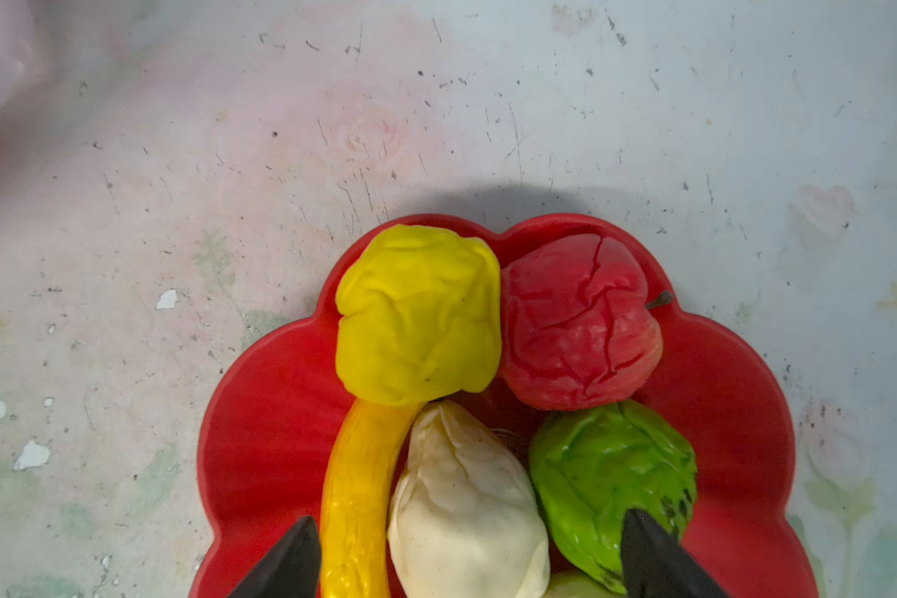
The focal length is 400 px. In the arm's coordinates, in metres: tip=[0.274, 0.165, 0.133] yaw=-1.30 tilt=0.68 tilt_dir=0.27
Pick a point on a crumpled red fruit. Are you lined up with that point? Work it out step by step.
Crumpled red fruit: pixel (578, 322)
Spot straight below the gripper: (462, 479)
Offset right in the image ≈ 0.043 m
Offset up in the image ≈ 0.053 m
Image right, in the arm's axes = (cos(yaw), sin(yaw)) = (cos(-1.30), sin(-1.30)) = (0.267, -0.964)
Image up, in the arm's axes = (-sin(yaw), cos(yaw)) = (0.964, 0.267)
Move = offset right · image right + offset up · image up = 0.043 · (0.267, -0.964) + 0.053 · (0.964, 0.267) = (0.063, -0.027) m
Goal = tip + move = (0.274, 0.165) + (0.063, -0.027) = (0.337, 0.138) m
Distance to move = √(0.063² + (-0.027)²) = 0.069 m
Lined up (within 0.02 m)? 0.069 ≥ 0.02, so no
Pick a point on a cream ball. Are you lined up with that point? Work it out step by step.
Cream ball: pixel (467, 524)
Spot straight below the gripper: (462, 479)
Offset right in the image ≈ 0.001 m
Offset up in the image ≈ -0.014 m
Image right, in the arm's axes = (cos(yaw), sin(yaw)) = (cos(-1.30), sin(-1.30)) = (0.267, -0.964)
Image up, in the arm's axes = (-sin(yaw), cos(yaw)) = (0.964, 0.267)
Move = offset right · image right + offset up · image up = 0.001 · (0.267, -0.964) + (-0.014) · (0.964, 0.267) = (-0.013, -0.005) m
Goal = tip + move = (0.274, 0.165) + (-0.013, -0.005) = (0.261, 0.160) m
Distance to move = √((-0.013)² + (-0.005)²) = 0.014 m
Lined up (within 0.02 m)? 0.014 < 0.02, so yes
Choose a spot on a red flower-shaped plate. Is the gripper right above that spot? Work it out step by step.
Red flower-shaped plate: pixel (267, 424)
Spot straight below the gripper: (462, 479)
Offset right in the image ≈ -0.086 m
Offset up in the image ≈ 0.018 m
Image right, in the arm's axes = (cos(yaw), sin(yaw)) = (cos(-1.30), sin(-1.30)) = (0.267, -0.964)
Image up, in the arm's axes = (-sin(yaw), cos(yaw)) = (0.964, 0.267)
Move = offset right · image right + offset up · image up = -0.086 · (0.267, -0.964) + 0.018 · (0.964, 0.267) = (-0.006, 0.088) m
Goal = tip + move = (0.274, 0.165) + (-0.006, 0.088) = (0.268, 0.253) m
Distance to move = √((-0.006)² + 0.088²) = 0.088 m
Lined up (within 0.02 m)? 0.088 ≥ 0.02, so no
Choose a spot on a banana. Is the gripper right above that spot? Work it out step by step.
Banana: pixel (359, 518)
Spot straight below the gripper: (462, 479)
Offset right in the image ≈ -0.043 m
Offset up in the image ≈ -0.016 m
Image right, in the arm's axes = (cos(yaw), sin(yaw)) = (cos(-1.30), sin(-1.30)) = (0.267, -0.964)
Image up, in the arm's axes = (-sin(yaw), cos(yaw)) = (0.964, 0.267)
Move = offset right · image right + offset up · image up = -0.043 · (0.267, -0.964) + (-0.016) · (0.964, 0.267) = (-0.027, 0.037) m
Goal = tip + move = (0.274, 0.165) + (-0.027, 0.037) = (0.247, 0.202) m
Distance to move = √((-0.027)² + 0.037²) = 0.046 m
Lined up (within 0.02 m)? 0.046 ≥ 0.02, so no
